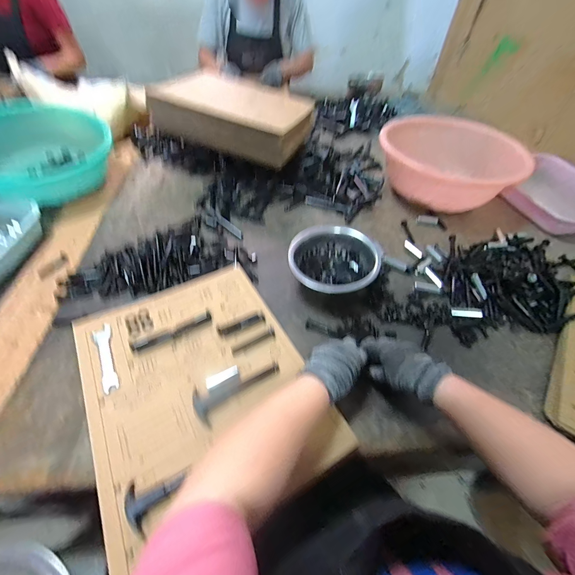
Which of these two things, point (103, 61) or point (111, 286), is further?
point (103, 61)

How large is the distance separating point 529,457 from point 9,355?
2.436 ft

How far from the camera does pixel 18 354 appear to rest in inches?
18.88

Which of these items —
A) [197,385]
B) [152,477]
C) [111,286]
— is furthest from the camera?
[111,286]

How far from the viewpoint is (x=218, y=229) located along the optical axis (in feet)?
2.320

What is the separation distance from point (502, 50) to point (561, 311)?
1.266m

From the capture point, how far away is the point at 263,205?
780 mm

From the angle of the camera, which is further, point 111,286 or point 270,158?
point 270,158

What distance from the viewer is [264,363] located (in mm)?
458

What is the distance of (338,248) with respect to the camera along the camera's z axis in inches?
25.51

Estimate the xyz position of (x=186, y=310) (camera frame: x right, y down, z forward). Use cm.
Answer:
(-18.1, 4.1, 52.1)

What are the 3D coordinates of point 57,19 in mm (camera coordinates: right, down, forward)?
(-1121, -1302, 1411)

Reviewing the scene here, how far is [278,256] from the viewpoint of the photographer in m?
0.662

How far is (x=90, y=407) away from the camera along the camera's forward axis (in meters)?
0.405

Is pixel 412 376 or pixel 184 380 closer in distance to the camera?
pixel 412 376

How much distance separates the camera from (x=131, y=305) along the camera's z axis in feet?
1.728

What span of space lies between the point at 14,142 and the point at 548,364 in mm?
1315

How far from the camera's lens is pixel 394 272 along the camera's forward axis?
2.080 feet

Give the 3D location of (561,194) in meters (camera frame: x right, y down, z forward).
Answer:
(0.897, -0.306, 0.951)

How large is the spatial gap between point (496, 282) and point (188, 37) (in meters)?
2.552

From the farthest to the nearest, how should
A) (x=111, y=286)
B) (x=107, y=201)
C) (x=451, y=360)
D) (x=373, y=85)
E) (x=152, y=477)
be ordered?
(x=373, y=85)
(x=107, y=201)
(x=111, y=286)
(x=451, y=360)
(x=152, y=477)

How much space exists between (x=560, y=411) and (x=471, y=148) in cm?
75.7

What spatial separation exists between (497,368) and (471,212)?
0.442 m
